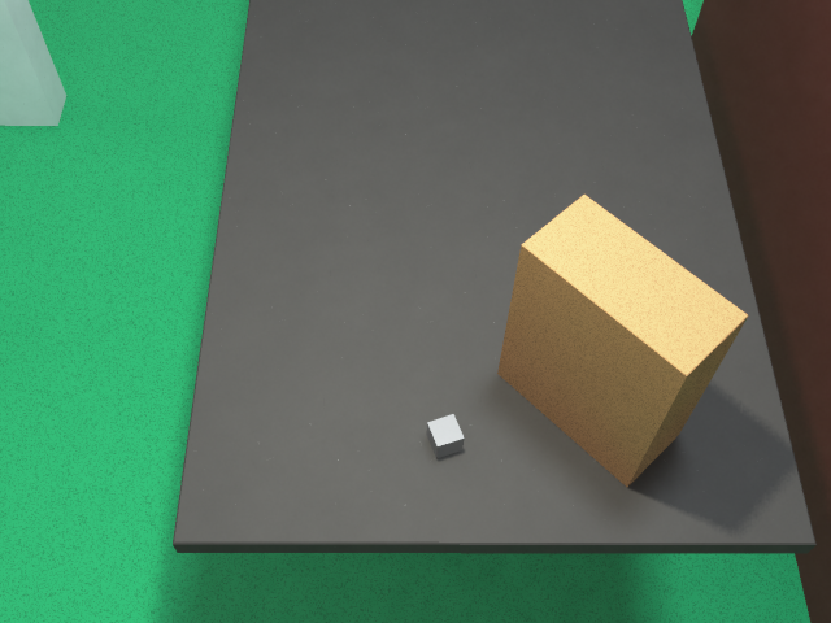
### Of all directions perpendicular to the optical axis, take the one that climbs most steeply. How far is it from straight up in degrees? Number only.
57

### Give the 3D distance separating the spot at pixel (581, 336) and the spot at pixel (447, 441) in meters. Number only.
0.195

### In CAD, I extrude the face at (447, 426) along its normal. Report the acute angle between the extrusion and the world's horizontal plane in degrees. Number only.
90

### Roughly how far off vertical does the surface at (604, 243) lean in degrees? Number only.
90

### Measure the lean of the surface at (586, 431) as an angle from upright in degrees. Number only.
0

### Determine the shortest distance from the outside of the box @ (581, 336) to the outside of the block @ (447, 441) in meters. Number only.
0.083

